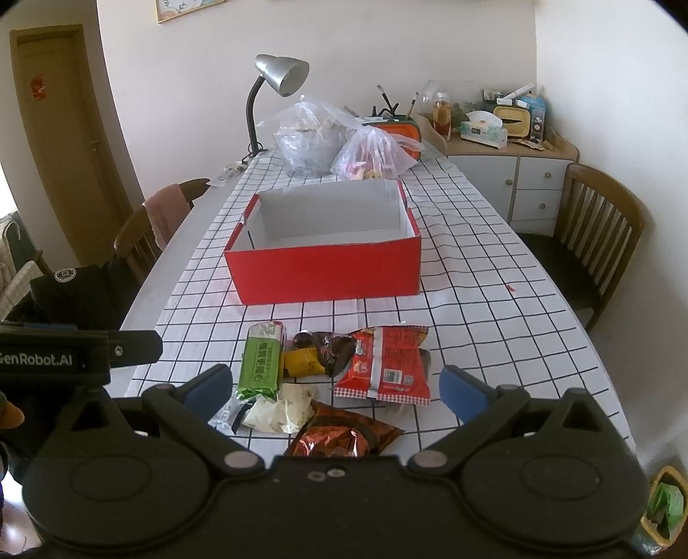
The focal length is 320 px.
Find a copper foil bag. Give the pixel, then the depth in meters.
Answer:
(339, 434), 0.267 meters

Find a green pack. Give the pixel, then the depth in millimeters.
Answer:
(260, 363), 337 millimeters

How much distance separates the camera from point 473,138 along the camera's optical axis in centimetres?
97.7

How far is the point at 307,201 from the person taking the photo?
59.0cm

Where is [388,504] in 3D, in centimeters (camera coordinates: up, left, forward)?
(-3.5, -0.8, 4.5)

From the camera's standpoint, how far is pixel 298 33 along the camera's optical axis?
0.88 m

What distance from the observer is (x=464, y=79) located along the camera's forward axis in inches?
39.59

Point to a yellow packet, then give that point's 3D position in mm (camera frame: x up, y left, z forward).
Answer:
(300, 363), at (-85, 46, 376)

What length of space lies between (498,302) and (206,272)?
517mm

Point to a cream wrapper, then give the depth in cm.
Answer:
[280,410], 32.2 cm

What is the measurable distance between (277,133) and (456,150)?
1.884ft

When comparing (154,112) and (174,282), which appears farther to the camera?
(154,112)

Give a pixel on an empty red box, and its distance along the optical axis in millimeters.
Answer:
(323, 268), 437 millimeters

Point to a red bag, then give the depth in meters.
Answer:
[387,366], 0.330 meters

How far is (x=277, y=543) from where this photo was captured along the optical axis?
3.6 centimetres

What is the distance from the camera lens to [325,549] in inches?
1.40

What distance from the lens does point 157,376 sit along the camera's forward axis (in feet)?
1.31

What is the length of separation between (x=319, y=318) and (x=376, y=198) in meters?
0.26

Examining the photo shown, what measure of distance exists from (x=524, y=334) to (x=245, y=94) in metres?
1.20

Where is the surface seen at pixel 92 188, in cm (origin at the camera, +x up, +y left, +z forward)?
(83.0, 196.6, 188.9)

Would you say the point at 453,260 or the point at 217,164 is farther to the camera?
the point at 217,164

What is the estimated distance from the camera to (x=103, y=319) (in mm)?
689

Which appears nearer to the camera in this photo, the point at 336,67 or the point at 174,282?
the point at 174,282
